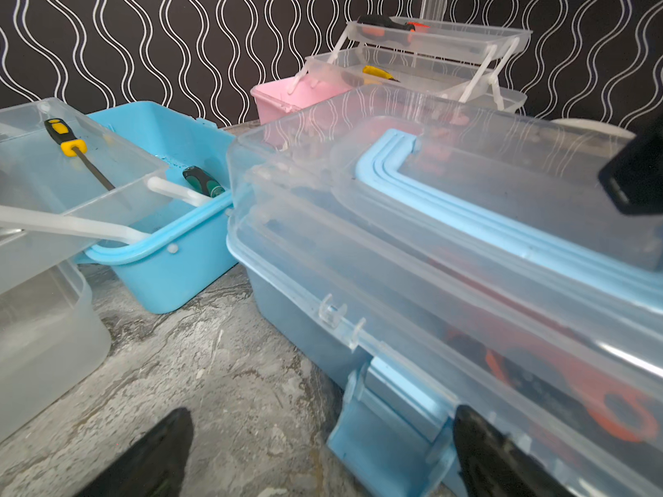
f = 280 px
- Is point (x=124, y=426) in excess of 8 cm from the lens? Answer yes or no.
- yes
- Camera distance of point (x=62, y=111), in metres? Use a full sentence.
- Seen from the camera, point (x=62, y=111) lies at a depth of 0.269 m.
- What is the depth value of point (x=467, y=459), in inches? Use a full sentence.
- Point (x=467, y=459) has a depth from the camera of 3.5 in.
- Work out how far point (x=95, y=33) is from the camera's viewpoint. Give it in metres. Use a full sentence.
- From where the picture was taken, point (x=95, y=33) is about 0.366 m away.
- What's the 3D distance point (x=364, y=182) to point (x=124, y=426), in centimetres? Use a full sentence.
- The 3D distance between point (x=364, y=182) and point (x=124, y=426) comes to 18.8 cm.
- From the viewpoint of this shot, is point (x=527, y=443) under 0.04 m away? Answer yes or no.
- no
